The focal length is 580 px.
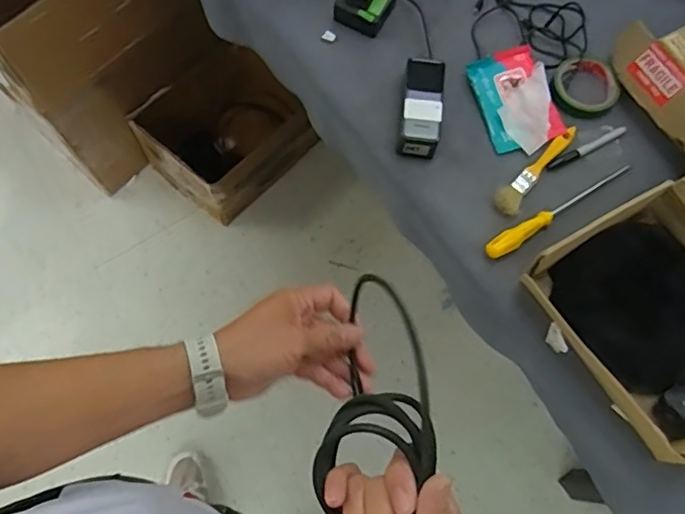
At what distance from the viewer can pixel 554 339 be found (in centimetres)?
71.4

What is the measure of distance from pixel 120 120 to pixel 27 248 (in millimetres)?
442

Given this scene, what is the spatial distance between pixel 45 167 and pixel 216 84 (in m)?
0.511

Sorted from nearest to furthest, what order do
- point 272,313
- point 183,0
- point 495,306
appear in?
point 272,313, point 495,306, point 183,0

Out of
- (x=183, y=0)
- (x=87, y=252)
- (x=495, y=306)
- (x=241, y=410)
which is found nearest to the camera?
(x=495, y=306)

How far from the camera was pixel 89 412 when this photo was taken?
1.336ft

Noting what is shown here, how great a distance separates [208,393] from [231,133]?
1.238 meters

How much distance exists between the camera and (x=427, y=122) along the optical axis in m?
0.756

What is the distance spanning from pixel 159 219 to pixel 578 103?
1088 millimetres

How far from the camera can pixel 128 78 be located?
1.267m

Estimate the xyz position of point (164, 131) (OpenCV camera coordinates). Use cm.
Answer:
(-45.5, -32.0, 147.3)

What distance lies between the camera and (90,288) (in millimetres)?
1495

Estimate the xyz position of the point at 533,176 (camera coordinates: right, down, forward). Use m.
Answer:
(0.259, -0.109, 0.784)

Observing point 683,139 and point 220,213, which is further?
point 220,213

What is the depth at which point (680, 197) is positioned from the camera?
2.338 feet

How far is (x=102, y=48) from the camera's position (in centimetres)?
117.6

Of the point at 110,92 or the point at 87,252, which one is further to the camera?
the point at 87,252

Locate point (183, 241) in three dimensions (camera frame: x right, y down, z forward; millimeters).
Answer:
(-421, -40, 1526)

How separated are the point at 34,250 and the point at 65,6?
2.258 feet

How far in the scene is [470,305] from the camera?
80.7 centimetres

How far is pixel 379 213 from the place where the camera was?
1491mm

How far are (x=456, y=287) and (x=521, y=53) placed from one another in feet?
1.156

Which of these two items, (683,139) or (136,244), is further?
(136,244)
